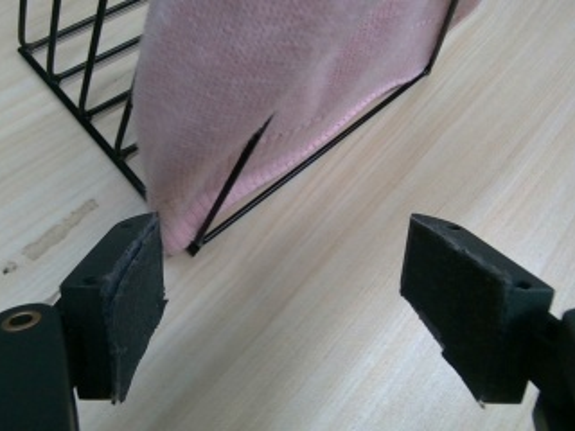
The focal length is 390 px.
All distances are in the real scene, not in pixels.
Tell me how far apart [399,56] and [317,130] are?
0.06m

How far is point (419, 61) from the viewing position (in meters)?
0.24

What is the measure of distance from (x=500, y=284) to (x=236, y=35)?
0.248ft

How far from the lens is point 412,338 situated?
0.604 feet

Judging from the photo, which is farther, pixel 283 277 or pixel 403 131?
pixel 403 131

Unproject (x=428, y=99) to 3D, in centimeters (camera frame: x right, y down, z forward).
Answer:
(8.7, -7.2, 25.2)

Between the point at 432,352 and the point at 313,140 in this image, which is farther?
the point at 313,140

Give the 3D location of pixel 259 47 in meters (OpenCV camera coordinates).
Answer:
(-0.007, -0.039, 0.091)

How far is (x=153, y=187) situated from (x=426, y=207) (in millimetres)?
147

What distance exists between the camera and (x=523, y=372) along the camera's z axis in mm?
76

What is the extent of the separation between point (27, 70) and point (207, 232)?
14.4 cm

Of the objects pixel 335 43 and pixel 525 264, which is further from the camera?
pixel 525 264

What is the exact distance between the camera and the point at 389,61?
218 millimetres

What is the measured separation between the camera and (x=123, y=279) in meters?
0.07

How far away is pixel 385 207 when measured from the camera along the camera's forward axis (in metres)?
0.21

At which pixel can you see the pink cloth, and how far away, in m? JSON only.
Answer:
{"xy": [291, 81], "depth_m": 0.100}

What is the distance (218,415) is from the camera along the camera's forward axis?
15.5 cm

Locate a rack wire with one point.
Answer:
[81, 108]

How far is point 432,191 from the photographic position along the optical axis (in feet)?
0.73
